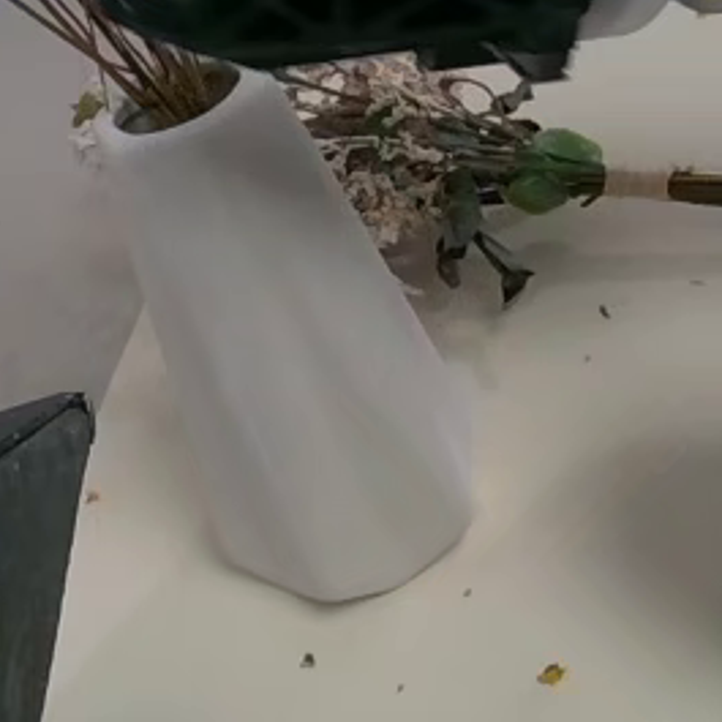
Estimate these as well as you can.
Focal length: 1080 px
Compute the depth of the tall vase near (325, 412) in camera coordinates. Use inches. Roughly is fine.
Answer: It's about 10 inches away.
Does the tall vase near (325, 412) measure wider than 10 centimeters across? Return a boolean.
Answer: False
